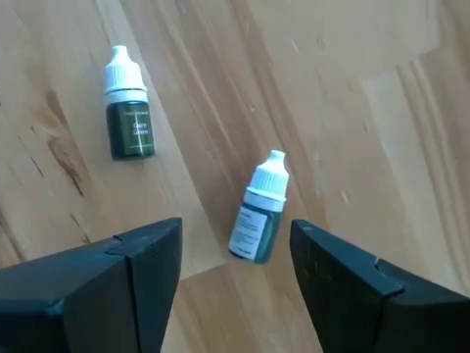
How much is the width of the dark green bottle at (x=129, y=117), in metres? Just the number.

0.019

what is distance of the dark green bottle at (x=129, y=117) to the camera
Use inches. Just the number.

5.2

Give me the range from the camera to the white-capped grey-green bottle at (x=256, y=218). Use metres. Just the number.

0.131

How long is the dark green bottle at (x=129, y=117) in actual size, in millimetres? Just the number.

52

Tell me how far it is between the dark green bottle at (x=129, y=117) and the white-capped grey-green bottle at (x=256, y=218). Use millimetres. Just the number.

67

